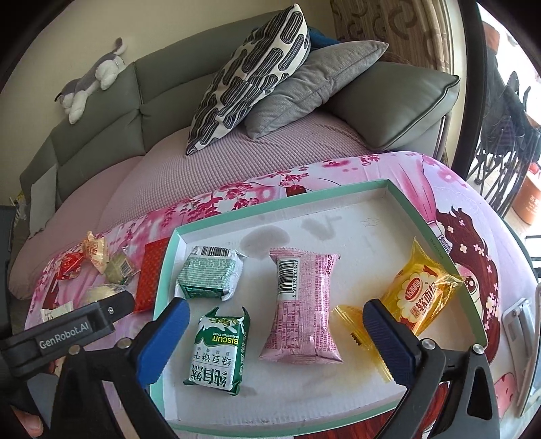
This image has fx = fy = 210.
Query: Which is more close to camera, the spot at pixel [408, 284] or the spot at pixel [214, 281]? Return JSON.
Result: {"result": "spot at pixel [408, 284]"}
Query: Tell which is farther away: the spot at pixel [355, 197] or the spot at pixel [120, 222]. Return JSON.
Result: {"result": "spot at pixel [120, 222]"}
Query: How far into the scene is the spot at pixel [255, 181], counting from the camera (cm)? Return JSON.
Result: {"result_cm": 32.7}
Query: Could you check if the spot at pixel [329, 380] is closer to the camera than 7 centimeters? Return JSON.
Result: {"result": false}
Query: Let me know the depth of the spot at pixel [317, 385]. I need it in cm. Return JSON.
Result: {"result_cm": 13.5}
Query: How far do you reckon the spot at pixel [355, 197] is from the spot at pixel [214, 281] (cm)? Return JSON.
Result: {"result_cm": 19.6}
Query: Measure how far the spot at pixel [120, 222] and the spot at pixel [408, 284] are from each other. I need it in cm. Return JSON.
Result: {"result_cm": 53.2}
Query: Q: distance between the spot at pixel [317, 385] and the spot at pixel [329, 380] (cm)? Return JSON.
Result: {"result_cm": 1.1}
